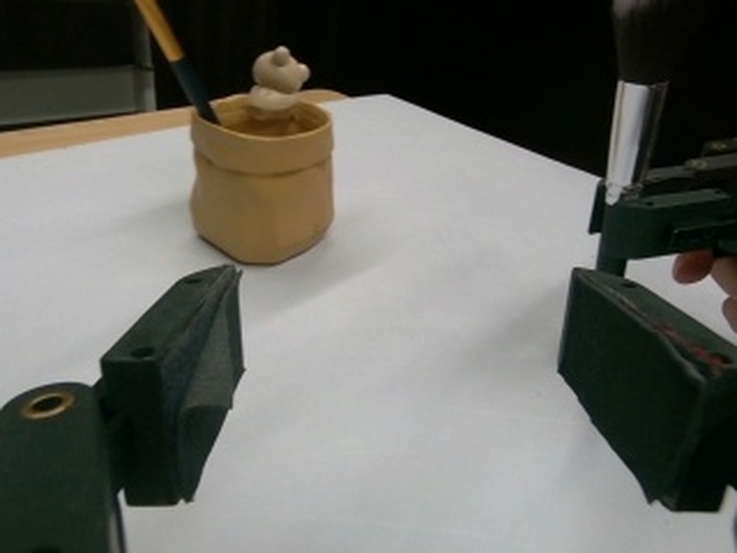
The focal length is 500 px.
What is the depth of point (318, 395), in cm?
21.8
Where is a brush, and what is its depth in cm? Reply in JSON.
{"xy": [192, 86], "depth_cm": 23.9}
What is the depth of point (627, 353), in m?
0.081
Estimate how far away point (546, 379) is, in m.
0.248
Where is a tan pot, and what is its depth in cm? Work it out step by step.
Pixel: (261, 187)
Edges: (196, 179), (330, 179)
Size in pixels = 330 - 196 = 134 px
True size ~ 7.3 cm
Depth = focal length * true size / size in pixels = 500 * 7.3 / 134 = 27.2 cm
